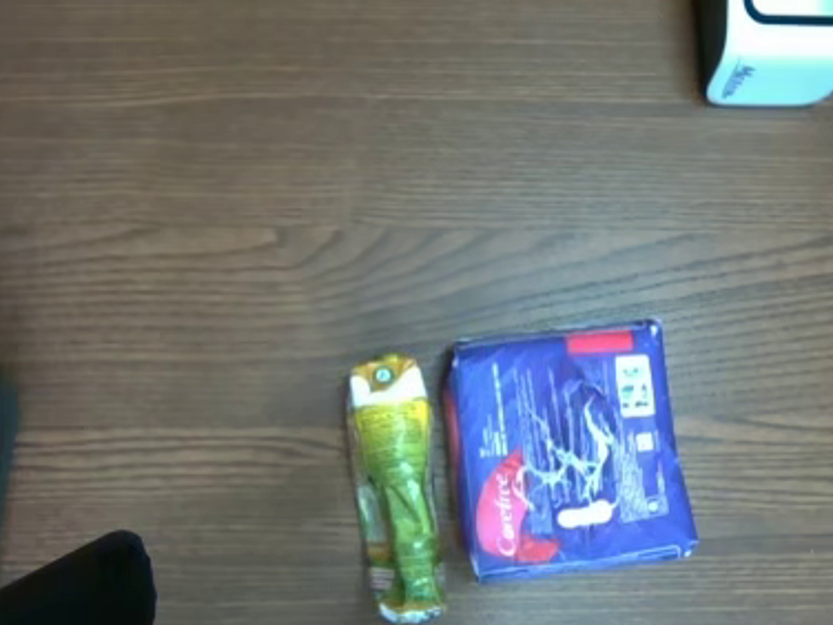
To centre the white scanner in the shot, which way should the camera pan, right or left? Answer: right
After applying np.flipud to the image, which would appear higher, the white scanner or the purple packet at (566, 451)? Answer: the purple packet
Using pixel coordinates with the origin at the top-left corner, does the white scanner have a larger x value than the purple packet at (566, 451)? Answer: yes
Would cropping away the left half of this picture keep the purple packet at (566, 451) in view? Answer: yes
